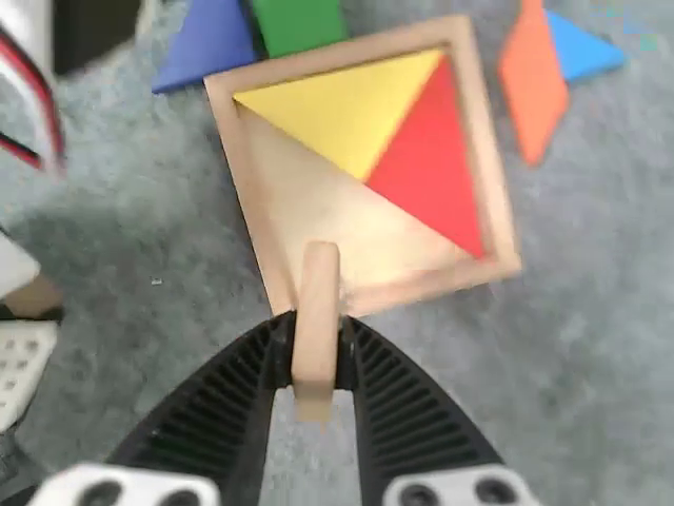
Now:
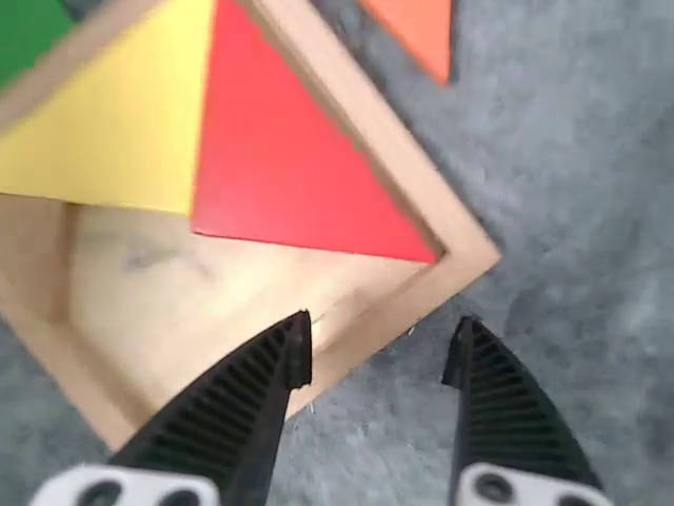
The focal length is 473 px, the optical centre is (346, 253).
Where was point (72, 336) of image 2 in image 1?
[264, 213]
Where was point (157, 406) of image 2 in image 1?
[290, 274]
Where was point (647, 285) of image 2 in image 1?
[582, 320]
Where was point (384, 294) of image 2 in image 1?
[446, 266]
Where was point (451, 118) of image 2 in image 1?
[524, 185]
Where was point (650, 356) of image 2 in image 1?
[566, 358]
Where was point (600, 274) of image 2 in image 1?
[561, 304]
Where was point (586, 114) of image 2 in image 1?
[593, 215]
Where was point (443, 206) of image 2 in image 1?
[502, 232]
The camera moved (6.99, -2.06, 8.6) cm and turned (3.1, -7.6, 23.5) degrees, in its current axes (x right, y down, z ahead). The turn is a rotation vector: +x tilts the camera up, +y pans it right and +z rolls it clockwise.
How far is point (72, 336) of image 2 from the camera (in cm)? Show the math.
Same point in image 1: (264, 213)
Lens distortion: small
Without the rotation = (264, 213) rotated by (-3.1, 7.6, -23.5) degrees = (322, 261)
Disparity in x = 322 - 72 = 250 px
Pixels from centre = 322 - 346 = -24 px
Depth = (focal length * move right - pixels from centre * move ahead) / disparity = (473 * 6.99 - (-24) * 8.6) / 250 = (3306.27 - (-206.4)) / 250 = 3512.67 / 250 = 14.1 cm
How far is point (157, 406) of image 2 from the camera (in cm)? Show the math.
Same point in image 1: (290, 274)
Lens distortion: small
Without the rotation = (290, 274) rotated by (-3.1, 7.6, -23.5) degrees = (369, 307)
Disparity in x = 369 - 157 = 212 px
Pixels from centre = 369 - 346 = 23 px
Depth = (focal length * move right - pixels from centre * move ahead) / disparity = (473 * 6.99 - 23 * 8.6) / 212 = (3306.27 - 197.8) / 212 = 3108.47 / 212 = 14.7 cm
